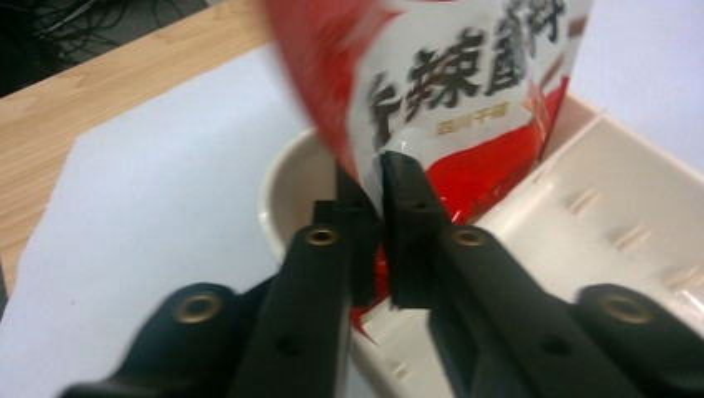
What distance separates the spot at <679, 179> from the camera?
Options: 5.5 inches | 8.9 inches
5.5 inches
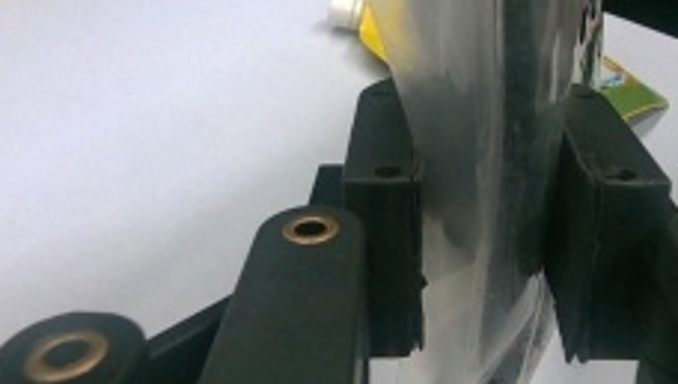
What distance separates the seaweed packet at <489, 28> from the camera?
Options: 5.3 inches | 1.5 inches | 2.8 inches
2.8 inches
